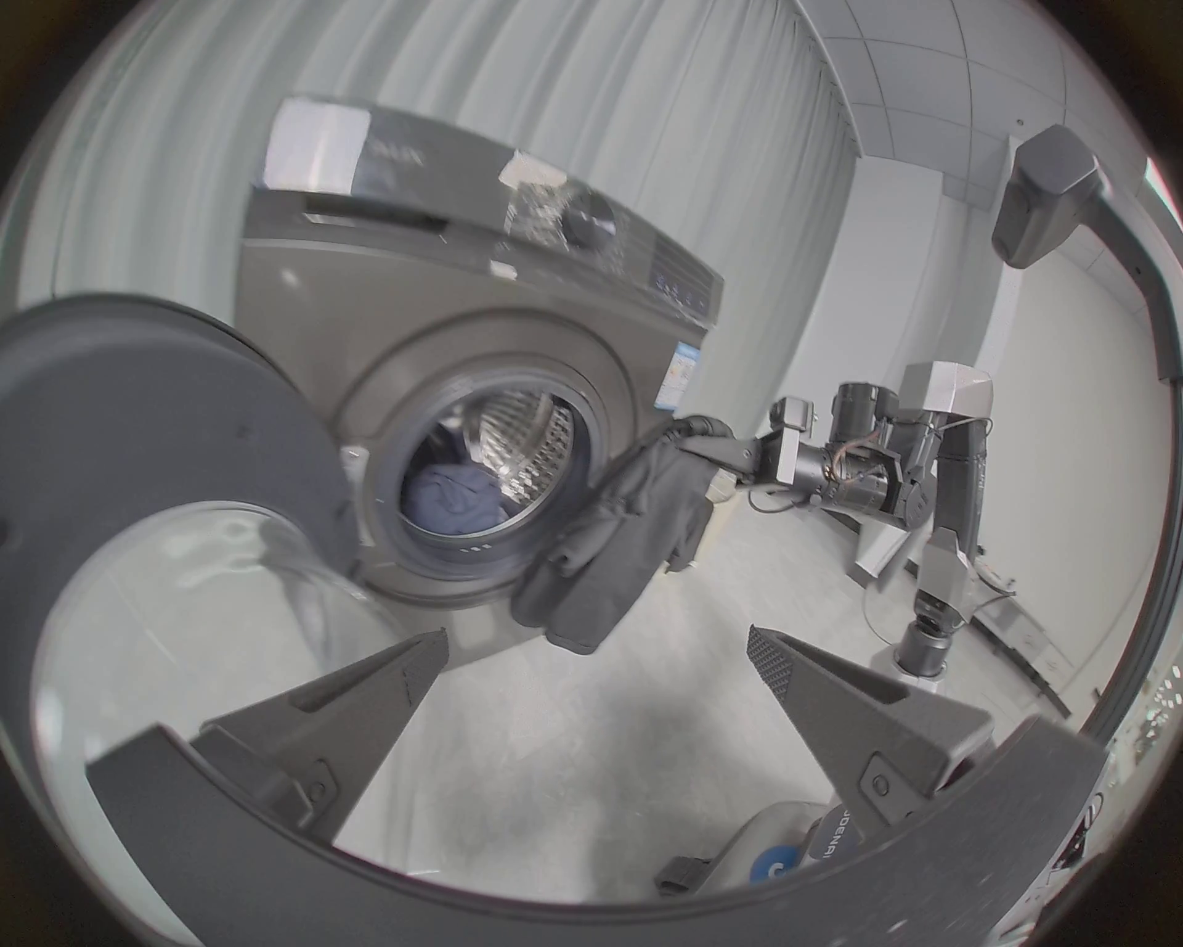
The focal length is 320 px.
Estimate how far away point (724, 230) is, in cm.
105.8
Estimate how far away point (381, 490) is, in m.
0.307
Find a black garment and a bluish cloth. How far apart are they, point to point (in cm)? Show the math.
Black garment: pixel (647, 514), depth ≈ 28.6 cm
Bluish cloth: pixel (450, 498), depth ≈ 55.6 cm
Difference across the image ≈ 30.8 cm
Depth difference = 55.6 − 28.6 = 27.0 cm
Total distance = √(difference across the image² + depth difference²) = √(30.8² + 27.0²) = 41.0 cm
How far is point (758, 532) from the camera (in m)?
1.625
